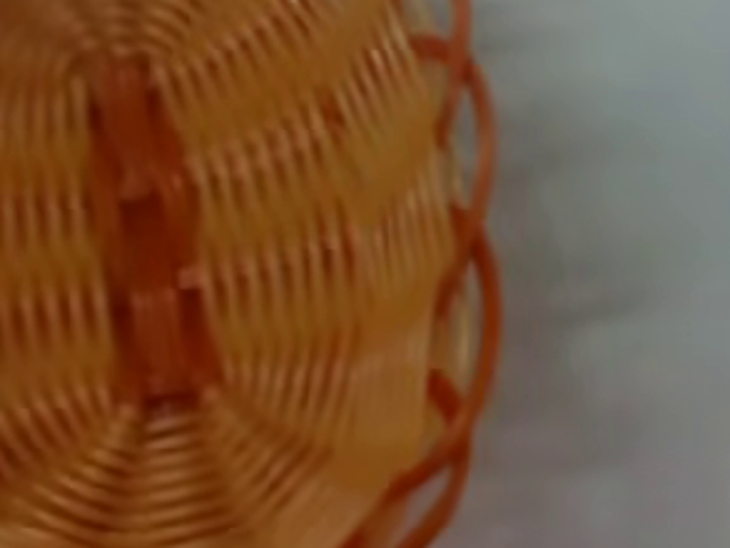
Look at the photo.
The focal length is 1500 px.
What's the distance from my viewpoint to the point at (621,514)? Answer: The distance between the lens and the point at (621,514) is 253 mm.
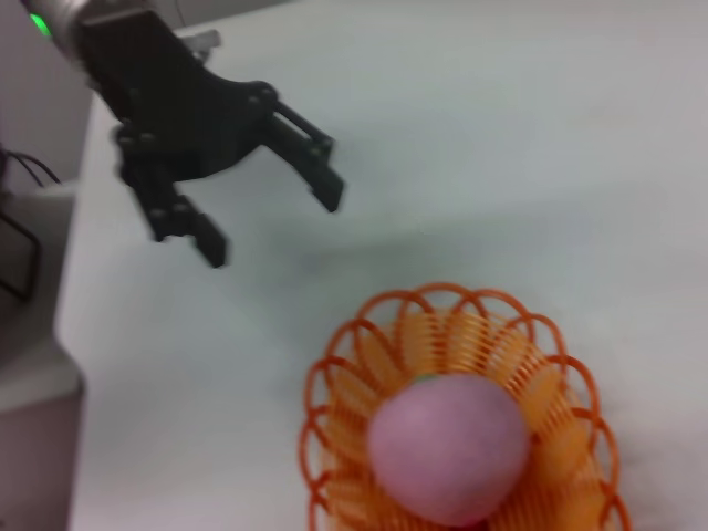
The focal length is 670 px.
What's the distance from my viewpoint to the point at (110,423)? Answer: The distance between the lens and the point at (110,423) is 361 mm.
